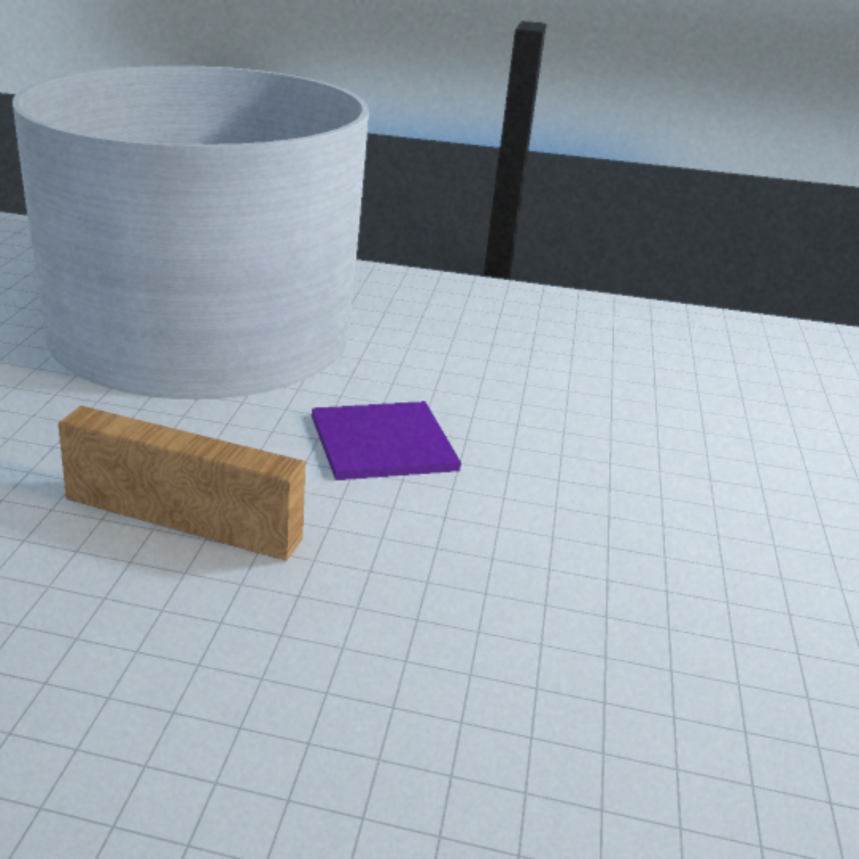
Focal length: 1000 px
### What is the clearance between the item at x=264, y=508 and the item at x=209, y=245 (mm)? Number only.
91

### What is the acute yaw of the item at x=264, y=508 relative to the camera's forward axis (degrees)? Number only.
77

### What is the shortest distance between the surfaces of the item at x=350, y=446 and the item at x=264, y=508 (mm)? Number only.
54

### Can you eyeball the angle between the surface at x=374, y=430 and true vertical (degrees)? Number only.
90

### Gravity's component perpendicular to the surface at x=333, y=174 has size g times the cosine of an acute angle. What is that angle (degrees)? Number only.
89

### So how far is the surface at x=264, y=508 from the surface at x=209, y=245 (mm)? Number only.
164

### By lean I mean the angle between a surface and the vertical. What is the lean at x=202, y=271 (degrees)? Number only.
2

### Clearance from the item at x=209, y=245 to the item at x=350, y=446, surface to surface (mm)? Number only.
37

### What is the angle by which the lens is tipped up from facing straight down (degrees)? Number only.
60

